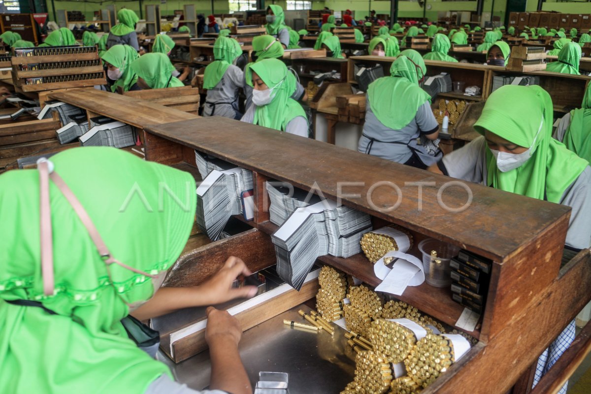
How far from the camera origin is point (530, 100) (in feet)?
6.86

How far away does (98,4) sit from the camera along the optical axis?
25562mm

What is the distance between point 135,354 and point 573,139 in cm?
352

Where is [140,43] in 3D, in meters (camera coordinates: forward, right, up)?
(12.98, -4.14, 4.12)

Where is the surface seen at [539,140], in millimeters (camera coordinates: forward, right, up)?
(2053, 1033, 241)

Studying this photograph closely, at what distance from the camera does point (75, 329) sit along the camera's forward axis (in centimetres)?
99

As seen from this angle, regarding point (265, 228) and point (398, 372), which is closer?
point (398, 372)

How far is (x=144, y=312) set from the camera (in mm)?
1667

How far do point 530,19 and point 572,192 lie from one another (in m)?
17.0

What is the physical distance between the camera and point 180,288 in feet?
5.76

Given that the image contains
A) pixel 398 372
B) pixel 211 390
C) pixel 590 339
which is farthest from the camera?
pixel 590 339

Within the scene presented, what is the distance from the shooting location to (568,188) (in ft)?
6.75

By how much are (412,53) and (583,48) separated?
623 cm

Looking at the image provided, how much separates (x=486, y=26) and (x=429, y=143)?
14.9 m

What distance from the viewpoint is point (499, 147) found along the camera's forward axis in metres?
2.08

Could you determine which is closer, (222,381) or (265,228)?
(222,381)

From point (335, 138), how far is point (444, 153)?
161 centimetres

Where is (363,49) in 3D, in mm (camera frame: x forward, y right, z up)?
(11016, 1538, 3350)

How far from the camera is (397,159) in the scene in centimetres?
388

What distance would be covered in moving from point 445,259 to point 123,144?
8.90 feet

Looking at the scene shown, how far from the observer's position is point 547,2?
20703 millimetres

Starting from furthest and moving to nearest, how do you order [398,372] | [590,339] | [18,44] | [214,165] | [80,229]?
[18,44] → [214,165] → [590,339] → [398,372] → [80,229]

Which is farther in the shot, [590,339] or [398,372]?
[590,339]
